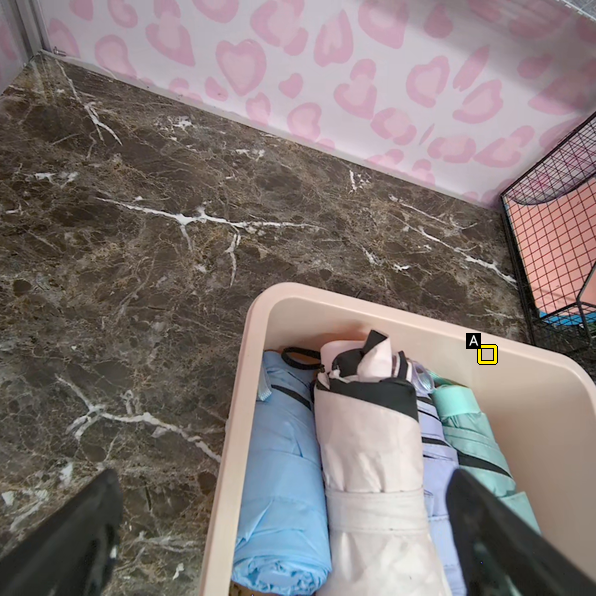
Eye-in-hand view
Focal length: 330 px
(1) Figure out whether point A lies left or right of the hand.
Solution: Right.
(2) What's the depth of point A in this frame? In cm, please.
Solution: ~27.9 centimetres.
